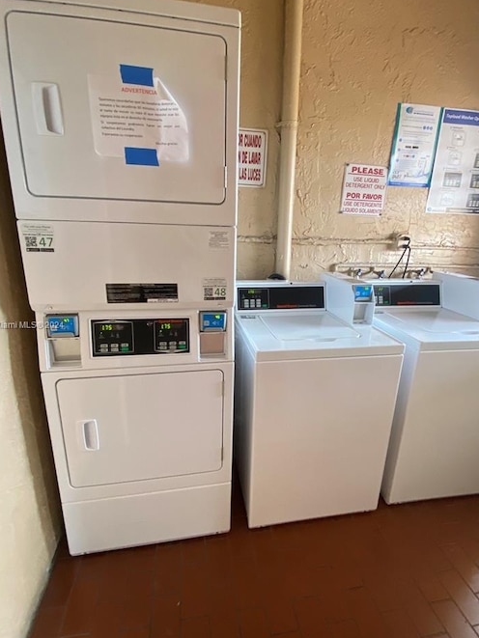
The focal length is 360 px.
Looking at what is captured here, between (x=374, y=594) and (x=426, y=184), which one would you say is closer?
(x=374, y=594)

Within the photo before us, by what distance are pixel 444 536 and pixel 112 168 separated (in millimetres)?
2165

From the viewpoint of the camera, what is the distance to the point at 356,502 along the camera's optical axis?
5.84 ft

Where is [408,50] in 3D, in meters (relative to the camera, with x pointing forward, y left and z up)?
(2.09, -0.99, 1.56)

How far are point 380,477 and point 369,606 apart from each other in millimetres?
542

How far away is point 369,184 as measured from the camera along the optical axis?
2.23m

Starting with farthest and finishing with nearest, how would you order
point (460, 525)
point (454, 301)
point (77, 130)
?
point (454, 301), point (460, 525), point (77, 130)

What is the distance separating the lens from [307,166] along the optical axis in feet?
6.97

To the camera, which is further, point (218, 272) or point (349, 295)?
point (349, 295)

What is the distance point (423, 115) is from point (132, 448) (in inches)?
97.3

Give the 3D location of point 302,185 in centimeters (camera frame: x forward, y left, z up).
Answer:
(215, -38, 80)

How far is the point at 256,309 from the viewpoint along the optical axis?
1.99 meters

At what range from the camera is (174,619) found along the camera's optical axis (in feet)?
4.39

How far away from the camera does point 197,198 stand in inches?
49.2

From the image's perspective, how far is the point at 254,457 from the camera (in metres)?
1.60

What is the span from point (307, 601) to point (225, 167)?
1693 mm

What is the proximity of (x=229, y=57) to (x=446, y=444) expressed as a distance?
1960 millimetres

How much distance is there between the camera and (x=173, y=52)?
3.72 feet

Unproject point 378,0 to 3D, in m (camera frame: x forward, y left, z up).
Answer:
(1.99, -0.77, 1.76)

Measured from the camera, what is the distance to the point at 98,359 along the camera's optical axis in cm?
135

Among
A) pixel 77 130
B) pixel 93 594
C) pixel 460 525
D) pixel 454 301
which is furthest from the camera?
pixel 454 301

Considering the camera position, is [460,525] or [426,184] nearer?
[460,525]

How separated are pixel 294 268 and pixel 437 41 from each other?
1.55m
